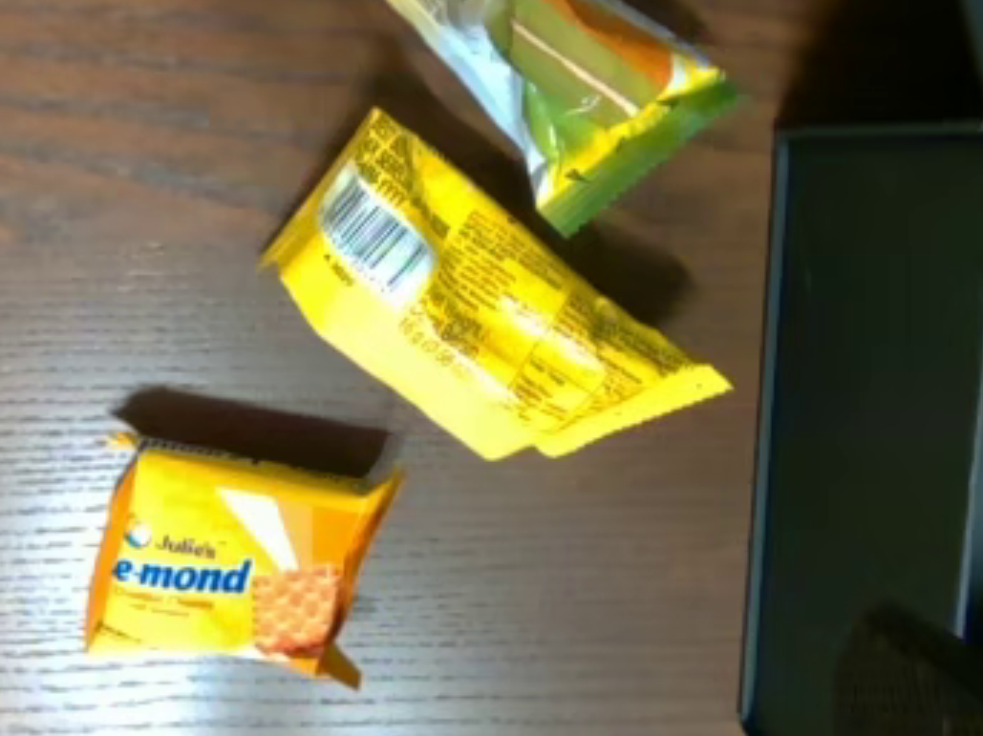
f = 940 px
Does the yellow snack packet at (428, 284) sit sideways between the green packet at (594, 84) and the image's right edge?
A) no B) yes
A) no
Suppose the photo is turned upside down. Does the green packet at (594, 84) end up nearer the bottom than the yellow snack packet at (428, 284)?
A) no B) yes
B) yes
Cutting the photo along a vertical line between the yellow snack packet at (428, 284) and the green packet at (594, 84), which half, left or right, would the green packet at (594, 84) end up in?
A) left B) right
B) right
